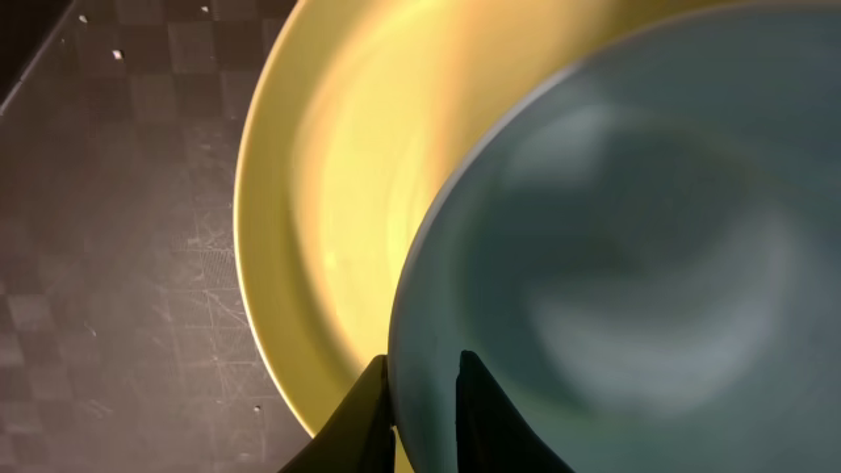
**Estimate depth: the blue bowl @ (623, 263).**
Somewhere near 0.113 m.

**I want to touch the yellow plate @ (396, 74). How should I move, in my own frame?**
That's 0.005 m to the left, 0.063 m up and 0.042 m forward.

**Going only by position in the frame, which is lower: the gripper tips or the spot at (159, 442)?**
The spot at (159, 442) is lower in the frame.

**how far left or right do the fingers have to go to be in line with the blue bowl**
Something like 0.055 m to the right.

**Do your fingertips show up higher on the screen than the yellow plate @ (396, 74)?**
No.

